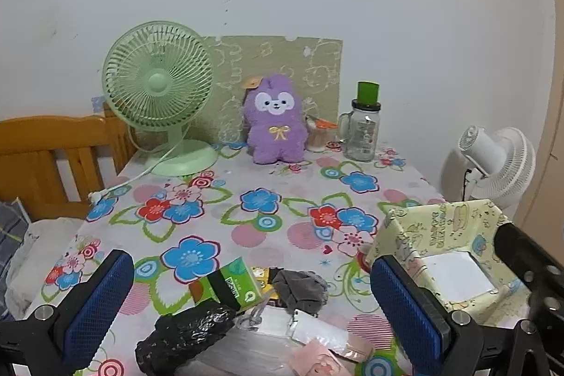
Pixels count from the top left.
Operator: Does the purple plush toy fit in 8 in of space side to side? Reply YES or NO.
Robot: YES
Operator: How far into the scene is the grey cloth at pixel column 302, row 291, counting from the camera, in inches? Digits only.
Robot: 10.8
Operator: depth of the wooden headboard
In inches, please. Digits only.
Robot: 27.7
Operator: Camera distance of the purple plush toy, in inches? Digits only.
Robot: 24.8
